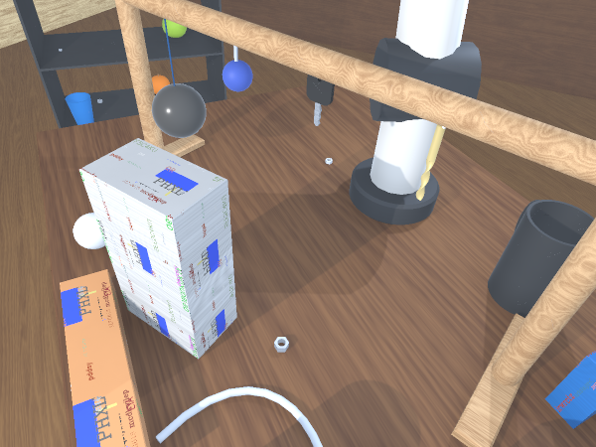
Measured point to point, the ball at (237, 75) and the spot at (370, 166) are 25.4 cm apart.
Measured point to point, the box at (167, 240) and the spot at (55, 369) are 123.2 cm apart.
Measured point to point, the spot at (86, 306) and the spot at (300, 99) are 56.3 cm apart.
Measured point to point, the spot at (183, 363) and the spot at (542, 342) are 31.4 cm apart.
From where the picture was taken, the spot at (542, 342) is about 34.5 cm away.
